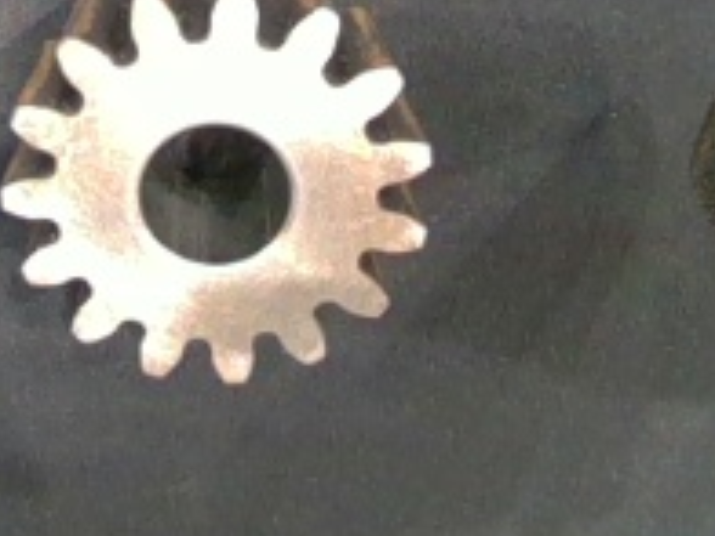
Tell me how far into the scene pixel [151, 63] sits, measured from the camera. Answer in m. approximately 0.11 m
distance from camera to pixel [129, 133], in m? approximately 0.11 m
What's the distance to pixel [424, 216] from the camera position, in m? approximately 0.15 m
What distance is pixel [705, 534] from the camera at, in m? approximately 0.17 m
